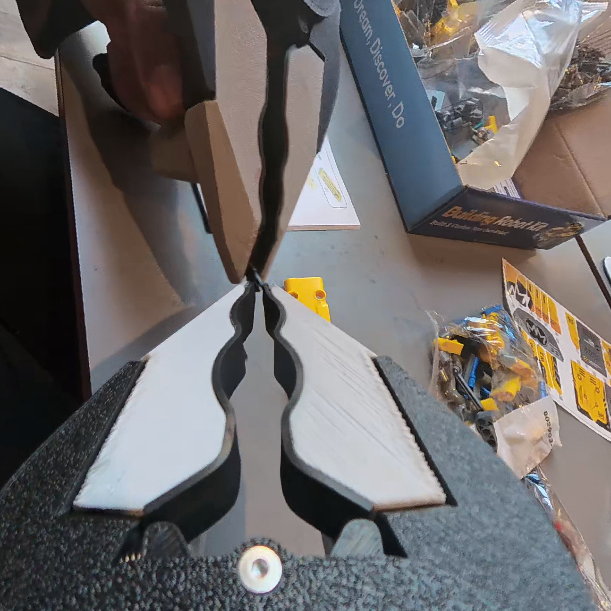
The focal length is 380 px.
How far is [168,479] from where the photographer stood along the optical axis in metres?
0.063

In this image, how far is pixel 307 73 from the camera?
16.5 cm

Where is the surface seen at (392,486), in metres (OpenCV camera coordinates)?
(0.015, 0.032, 0.067)

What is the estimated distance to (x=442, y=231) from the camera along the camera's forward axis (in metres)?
0.344

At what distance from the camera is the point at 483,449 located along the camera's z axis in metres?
0.077

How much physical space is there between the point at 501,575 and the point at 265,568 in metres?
0.034

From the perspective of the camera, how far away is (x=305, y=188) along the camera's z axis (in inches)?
11.10

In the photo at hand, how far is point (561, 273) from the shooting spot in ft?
1.536

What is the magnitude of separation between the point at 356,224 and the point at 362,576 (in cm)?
26.7

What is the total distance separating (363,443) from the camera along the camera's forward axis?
75mm

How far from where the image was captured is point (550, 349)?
0.387 meters

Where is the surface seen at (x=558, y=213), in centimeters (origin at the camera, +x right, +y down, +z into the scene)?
(21.8, -7.9, 36.7)

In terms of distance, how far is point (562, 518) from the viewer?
27.3 cm

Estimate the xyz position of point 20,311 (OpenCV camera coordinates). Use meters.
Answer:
(-0.213, 0.005, 0.260)
